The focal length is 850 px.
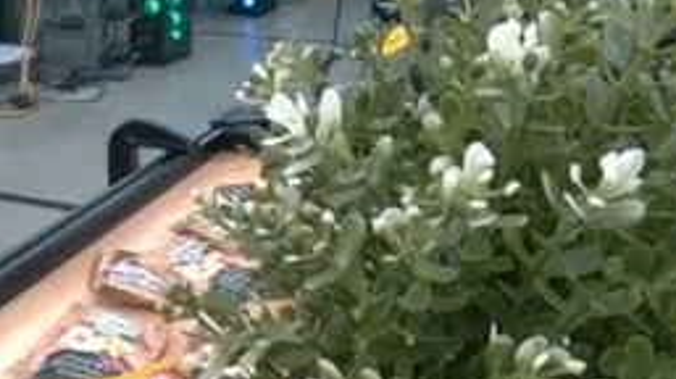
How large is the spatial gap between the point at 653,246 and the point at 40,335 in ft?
1.206

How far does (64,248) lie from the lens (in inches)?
21.71

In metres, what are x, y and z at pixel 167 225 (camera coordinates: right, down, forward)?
(-0.128, 0.026, 0.626)

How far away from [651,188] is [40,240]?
440mm

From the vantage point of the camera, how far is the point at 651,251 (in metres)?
0.181

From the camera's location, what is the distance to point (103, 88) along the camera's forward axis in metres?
4.628

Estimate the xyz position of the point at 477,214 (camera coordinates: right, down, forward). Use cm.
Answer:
(2.6, 0.5, 16.9)

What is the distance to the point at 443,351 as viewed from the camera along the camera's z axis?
0.178 metres

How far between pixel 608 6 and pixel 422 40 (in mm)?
40

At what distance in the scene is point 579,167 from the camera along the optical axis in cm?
18.3

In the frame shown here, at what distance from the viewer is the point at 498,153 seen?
18.4 centimetres

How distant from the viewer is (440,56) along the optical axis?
19.6 centimetres

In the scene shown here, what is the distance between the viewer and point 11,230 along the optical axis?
2805 millimetres

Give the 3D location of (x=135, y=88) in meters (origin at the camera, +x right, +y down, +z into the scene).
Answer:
(-1.119, -0.553, 4.657)

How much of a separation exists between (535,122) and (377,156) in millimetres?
33

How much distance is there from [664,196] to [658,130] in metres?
0.014

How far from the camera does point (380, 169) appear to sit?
0.182 meters
